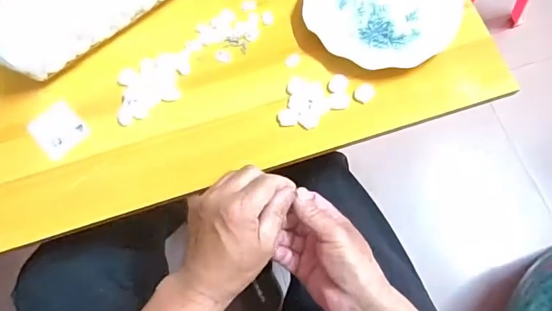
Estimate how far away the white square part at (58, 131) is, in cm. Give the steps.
Edge pixels: (39, 146), (77, 114)
True size ≈ 5.7 cm
Size in the image = √((77 - 39)² + (146 - 114)²) = 50 px
Focal length ≈ 420 px
Depth = focal length · true size / size in the image = 420 · 5.7 / 50 = 47.9 cm
